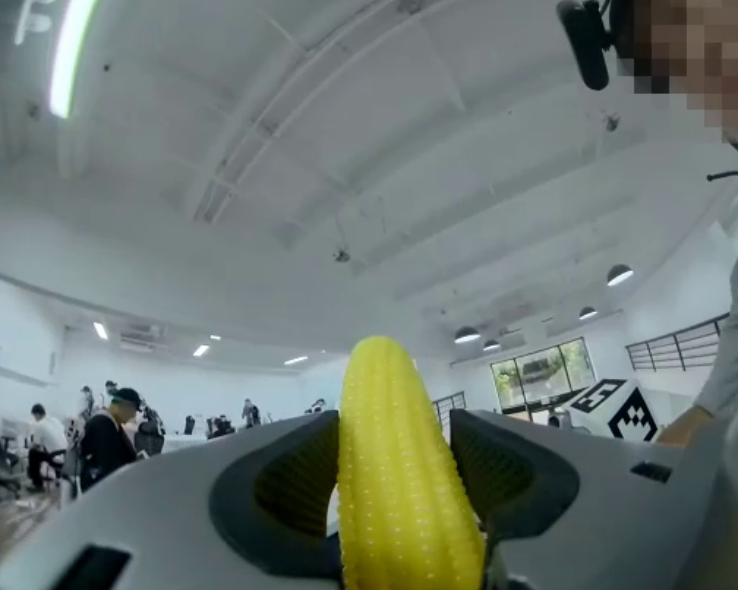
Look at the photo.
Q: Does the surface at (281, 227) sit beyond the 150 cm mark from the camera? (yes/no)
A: yes
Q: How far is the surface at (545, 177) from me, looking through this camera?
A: Looks like 239.0 cm.
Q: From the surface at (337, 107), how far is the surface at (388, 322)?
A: Approximately 390.0 cm.
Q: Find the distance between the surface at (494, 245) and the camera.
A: It's 369.2 cm away.
